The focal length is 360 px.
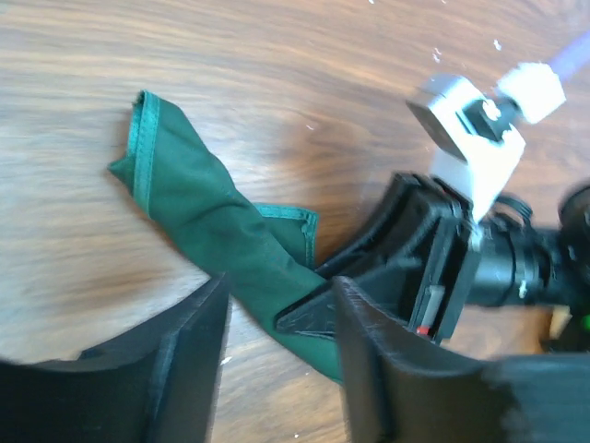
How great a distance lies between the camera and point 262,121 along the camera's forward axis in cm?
23.5

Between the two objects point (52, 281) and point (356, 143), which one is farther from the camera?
point (356, 143)

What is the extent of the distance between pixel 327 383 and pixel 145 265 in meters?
0.164

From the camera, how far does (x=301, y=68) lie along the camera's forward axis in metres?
0.247

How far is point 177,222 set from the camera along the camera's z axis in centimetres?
19.5

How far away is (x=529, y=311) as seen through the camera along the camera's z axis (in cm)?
42.2

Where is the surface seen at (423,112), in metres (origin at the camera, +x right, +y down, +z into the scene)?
(0.065, -0.060, 0.190)

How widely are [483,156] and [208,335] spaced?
159mm

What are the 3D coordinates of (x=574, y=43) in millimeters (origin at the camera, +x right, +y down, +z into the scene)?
(335, -221, 435)

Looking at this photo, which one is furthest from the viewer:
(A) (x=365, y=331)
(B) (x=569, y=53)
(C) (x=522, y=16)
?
(B) (x=569, y=53)

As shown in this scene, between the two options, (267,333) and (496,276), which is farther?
(267,333)

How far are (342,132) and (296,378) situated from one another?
0.605 feet

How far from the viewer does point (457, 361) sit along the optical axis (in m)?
0.066

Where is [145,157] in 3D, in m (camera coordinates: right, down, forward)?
(-0.076, -0.032, 0.173)

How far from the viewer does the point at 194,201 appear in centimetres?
18.7

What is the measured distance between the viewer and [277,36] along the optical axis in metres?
0.236

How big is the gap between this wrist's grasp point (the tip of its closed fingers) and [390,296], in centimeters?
9.3

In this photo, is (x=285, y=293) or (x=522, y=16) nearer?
(x=285, y=293)

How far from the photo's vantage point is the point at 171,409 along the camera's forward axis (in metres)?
0.079

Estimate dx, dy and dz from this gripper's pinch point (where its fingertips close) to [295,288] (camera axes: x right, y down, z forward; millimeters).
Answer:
(5, 14, 70)

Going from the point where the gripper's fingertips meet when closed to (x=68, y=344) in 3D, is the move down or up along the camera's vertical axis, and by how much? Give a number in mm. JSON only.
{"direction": "down", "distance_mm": 39}

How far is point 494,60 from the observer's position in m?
0.356

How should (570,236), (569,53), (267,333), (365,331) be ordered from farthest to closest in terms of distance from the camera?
1. (569,53)
2. (267,333)
3. (570,236)
4. (365,331)

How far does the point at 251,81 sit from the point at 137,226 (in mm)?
114

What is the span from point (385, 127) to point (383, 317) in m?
0.222

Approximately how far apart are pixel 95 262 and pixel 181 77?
114 millimetres

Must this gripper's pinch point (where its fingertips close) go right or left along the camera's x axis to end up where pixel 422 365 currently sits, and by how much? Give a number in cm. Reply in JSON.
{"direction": "right", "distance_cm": 3.0}
